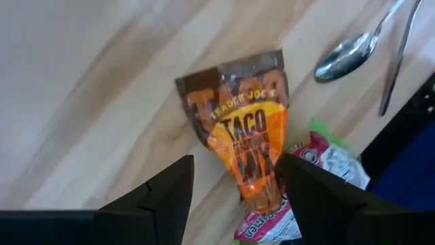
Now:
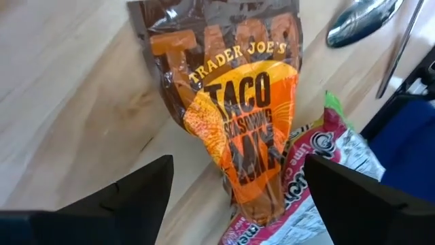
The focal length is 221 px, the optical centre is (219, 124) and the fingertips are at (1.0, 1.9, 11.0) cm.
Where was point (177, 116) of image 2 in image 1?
[202, 139]
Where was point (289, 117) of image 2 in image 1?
[280, 138]
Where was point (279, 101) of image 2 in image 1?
[272, 127]
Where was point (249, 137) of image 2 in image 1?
[250, 152]
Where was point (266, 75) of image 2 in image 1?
[262, 111]
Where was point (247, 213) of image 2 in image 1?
[251, 206]
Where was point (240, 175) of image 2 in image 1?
[244, 178]
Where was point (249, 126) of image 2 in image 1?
[251, 145]
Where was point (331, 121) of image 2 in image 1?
[315, 141]
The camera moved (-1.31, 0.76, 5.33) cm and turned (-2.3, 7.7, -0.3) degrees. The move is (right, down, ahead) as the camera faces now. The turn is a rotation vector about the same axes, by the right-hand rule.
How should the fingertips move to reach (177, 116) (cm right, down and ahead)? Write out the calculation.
Same point in image 1: (202, 139)
Lens distortion: small
Corrected for the turn = (202, 139) rotated by (2.3, -7.7, 0.3) degrees = (172, 130)
Disparity in y = 130 - 116 = 14 px
Pixels from centre = 130 - 124 = 6 px
Depth = (focal length * move down - pixels from centre * move ahead) / disparity = (221 * 0.76 - 6 * 5.33) / 14 = (167.96 - 31.98) / 14 = 135.98 / 14 = 9.7 cm
Right of the camera = (x - centre x) * depth / focal length = (177 - 219) * 9.7 / 221 = -1.8 cm
Down from the camera = (y - centre y) * depth / focal length = (116 - 124) * 9.7 / 221 = -0.4 cm
From the fingertips = (right, down, depth) - fingertips = (-1.8, -0.4, 9.7) - (1.0, 1.9, 11.0) = (-2.8, -2.3, -1.3) cm
If I closed now, would that point be between the fingertips? no
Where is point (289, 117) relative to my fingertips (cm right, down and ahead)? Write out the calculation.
Same point in image 1: (280, 138)
Lens distortion: small
Corrected for the turn = (280, 138) rotated by (2.3, -7.7, 0.3) degrees = (249, 129)
Disparity in x = 249 - 289 = -40 px
Pixels from centre = 249 - 219 = 30 px
Depth = (focal length * move right - pixels from centre * move ahead) / disparity = (221 * (-1.31) - 30 * 5.33) / (-40) = (-289.51 - 159.9) / (-40) = -449.41 / (-40) = 11.2 cm
Right of the camera = (x - centre x) * depth / focal length = (289 - 219) * 11.2 / 221 = 3.5 cm
Down from the camera = (y - centre y) * depth / focal length = (117 - 124) * 11.2 / 221 = -0.4 cm
From the fingertips = (right, down, depth) - fingertips = (3.5, -0.4, 11.2) - (1.0, 1.9, 11.0) = (2.5, -2.3, 0.2) cm
If I closed now, would that point be between the fingertips? no
